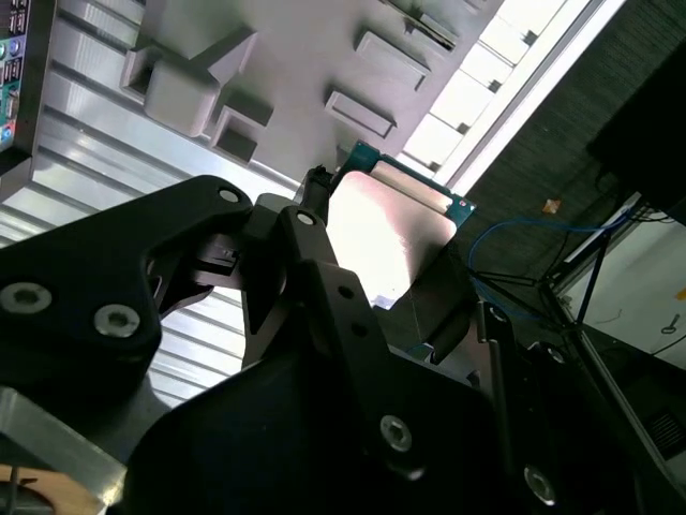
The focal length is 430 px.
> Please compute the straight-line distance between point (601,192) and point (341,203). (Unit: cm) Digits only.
137.5
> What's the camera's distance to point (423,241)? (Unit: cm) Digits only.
15.8
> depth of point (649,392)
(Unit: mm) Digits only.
1562
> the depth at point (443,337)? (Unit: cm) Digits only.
13.8
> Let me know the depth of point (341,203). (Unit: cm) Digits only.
15.4
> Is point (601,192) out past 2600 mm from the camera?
nope
